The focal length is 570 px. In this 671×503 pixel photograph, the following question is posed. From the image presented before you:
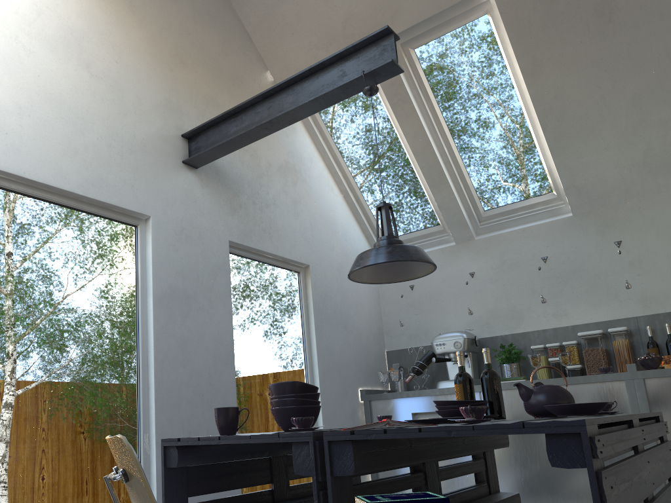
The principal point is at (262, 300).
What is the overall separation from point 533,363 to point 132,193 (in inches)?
120

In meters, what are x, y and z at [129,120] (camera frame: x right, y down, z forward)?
(-0.83, -1.12, 3.56)

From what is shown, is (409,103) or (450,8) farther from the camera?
(409,103)

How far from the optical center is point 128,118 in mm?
3557

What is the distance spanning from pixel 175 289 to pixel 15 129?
1.26 meters

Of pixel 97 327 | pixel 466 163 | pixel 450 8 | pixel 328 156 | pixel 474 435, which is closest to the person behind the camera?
pixel 474 435

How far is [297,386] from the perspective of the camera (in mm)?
2436

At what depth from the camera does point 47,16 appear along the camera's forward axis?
3230 mm

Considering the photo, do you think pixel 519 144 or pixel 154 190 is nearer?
pixel 154 190

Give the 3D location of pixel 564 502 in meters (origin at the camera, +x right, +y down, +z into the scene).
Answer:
(2.04, 1.39, 3.92)

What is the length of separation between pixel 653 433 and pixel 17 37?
3462mm

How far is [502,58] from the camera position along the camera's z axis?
427cm

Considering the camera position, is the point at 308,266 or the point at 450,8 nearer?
the point at 450,8

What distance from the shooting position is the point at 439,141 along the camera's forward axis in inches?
188

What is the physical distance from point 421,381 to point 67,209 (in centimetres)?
349

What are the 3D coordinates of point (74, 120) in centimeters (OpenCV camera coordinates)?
(-106, -101, 324)

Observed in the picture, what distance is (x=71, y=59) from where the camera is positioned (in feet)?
10.8

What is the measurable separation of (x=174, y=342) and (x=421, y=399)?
224 cm

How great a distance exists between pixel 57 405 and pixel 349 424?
263 centimetres

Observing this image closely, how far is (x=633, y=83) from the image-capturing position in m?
3.89

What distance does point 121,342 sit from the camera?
331cm

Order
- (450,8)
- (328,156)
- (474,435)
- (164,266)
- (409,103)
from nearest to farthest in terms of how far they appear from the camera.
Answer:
(474,435), (164,266), (450,8), (409,103), (328,156)

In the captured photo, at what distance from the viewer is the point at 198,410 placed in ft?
11.6
